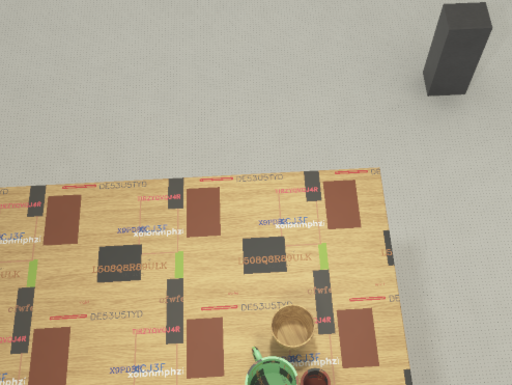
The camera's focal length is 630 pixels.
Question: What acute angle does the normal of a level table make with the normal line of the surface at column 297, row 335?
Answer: 0°

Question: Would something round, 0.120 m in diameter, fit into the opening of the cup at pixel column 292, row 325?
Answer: no

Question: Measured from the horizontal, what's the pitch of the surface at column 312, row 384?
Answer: 1°

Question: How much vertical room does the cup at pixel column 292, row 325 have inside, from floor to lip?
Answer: 0.055 m

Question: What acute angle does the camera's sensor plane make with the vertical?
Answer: 60°

